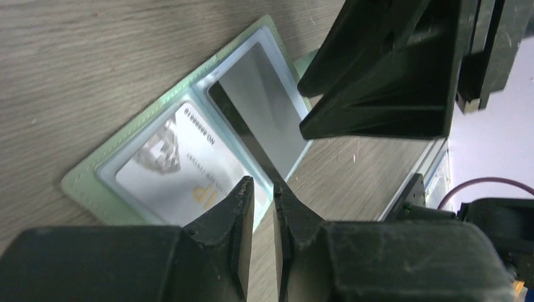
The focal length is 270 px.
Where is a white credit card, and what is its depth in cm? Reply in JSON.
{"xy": [184, 171], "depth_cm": 14.2}
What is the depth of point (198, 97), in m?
0.148
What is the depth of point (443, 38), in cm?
11.1
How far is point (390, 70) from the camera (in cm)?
13.3
